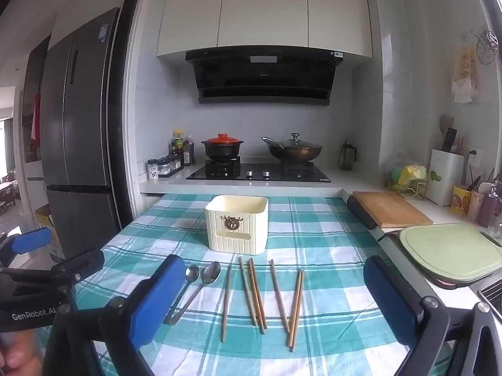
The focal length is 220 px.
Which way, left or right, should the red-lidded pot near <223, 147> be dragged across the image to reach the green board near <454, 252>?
Right
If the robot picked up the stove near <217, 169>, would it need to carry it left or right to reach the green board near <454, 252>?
Right
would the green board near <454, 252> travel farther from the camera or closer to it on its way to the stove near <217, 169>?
Farther
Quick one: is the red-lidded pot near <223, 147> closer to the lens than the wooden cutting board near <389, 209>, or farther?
Farther
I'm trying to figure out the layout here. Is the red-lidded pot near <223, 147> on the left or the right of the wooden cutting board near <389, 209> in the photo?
Left
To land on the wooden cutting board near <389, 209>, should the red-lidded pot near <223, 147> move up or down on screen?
Down
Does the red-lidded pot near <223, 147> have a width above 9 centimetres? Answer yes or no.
Yes
